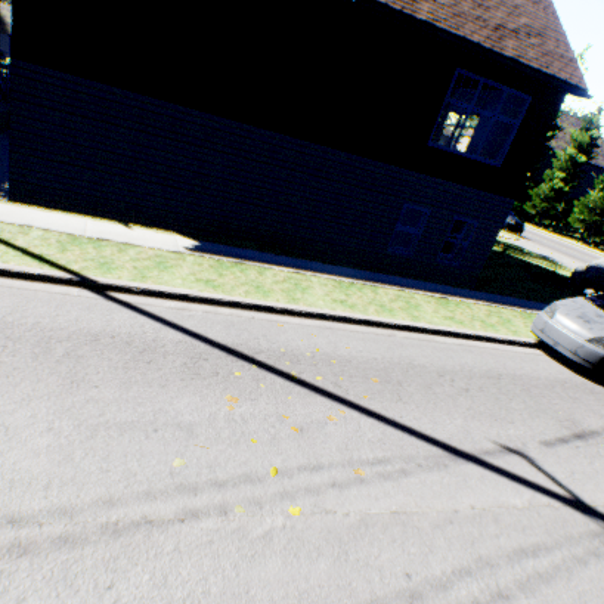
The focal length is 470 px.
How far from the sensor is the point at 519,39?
15450mm

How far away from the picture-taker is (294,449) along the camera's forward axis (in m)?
4.66

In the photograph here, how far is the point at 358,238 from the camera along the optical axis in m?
15.6

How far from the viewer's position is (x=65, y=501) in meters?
3.22

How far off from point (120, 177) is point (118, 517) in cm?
1089

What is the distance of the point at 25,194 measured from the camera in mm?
11736

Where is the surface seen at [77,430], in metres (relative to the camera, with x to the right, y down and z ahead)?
(-2.00, 1.15, 3.94)

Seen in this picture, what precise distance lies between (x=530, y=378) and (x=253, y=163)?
890 centimetres

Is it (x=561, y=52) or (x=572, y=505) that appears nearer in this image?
(x=572, y=505)

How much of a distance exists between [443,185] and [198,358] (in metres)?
12.4

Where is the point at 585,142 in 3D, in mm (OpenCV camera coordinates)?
(24829, -13744, 46095)

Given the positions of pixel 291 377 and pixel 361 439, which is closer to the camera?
pixel 361 439

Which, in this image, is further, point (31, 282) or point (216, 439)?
point (31, 282)

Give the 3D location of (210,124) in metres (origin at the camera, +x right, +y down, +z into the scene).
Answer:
(-2.44, -4.54, 12.70)

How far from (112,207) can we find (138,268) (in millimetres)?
5697

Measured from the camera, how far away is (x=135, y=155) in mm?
12325

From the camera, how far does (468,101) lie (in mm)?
21479

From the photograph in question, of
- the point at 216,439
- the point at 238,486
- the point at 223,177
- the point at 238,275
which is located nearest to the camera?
the point at 238,486

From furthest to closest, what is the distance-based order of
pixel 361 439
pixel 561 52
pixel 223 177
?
pixel 561 52, pixel 223 177, pixel 361 439

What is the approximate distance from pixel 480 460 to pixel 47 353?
507 cm

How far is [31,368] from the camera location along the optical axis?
4571 mm

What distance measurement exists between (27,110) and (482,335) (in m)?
11.4

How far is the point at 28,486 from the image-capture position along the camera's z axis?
10.6 ft
